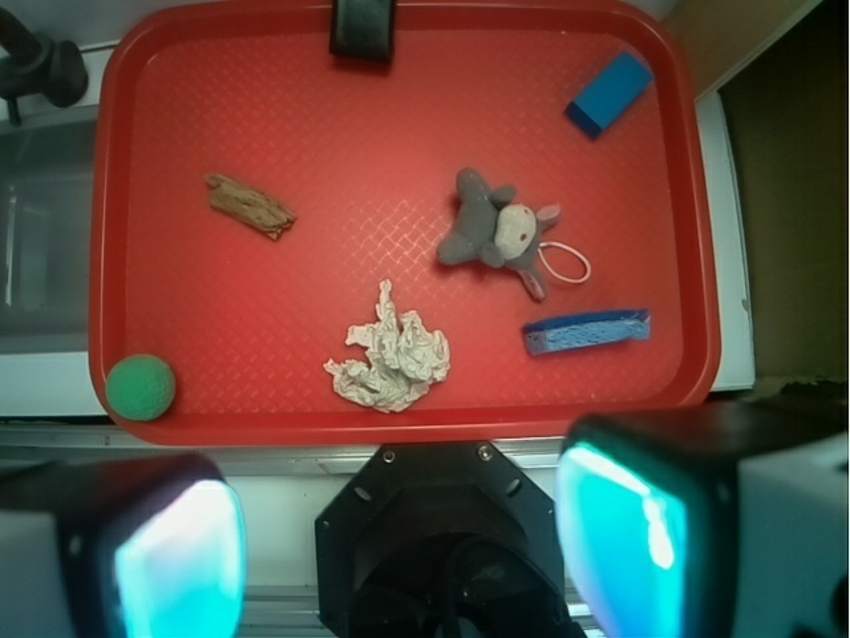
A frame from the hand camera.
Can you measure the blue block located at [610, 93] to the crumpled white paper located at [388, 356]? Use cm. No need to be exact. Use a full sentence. The estimated distance from the crumpled white paper located at [388, 356] to the blue block located at [610, 93] is 23 cm.
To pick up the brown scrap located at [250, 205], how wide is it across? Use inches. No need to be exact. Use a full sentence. In reality, the brown scrap located at [250, 205] is 1 in wide.
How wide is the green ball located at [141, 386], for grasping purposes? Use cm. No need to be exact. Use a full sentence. The green ball located at [141, 386] is approximately 4 cm in width.
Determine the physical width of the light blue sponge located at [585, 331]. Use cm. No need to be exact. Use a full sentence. The span of the light blue sponge located at [585, 331] from edge to edge is 2 cm.
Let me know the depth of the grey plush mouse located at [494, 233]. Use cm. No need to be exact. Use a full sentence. The z-distance from the camera to the grey plush mouse located at [494, 233] is 25 cm.
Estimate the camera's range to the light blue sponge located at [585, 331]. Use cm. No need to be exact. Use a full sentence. In camera coordinates, the light blue sponge located at [585, 331] has a depth of 27 cm.
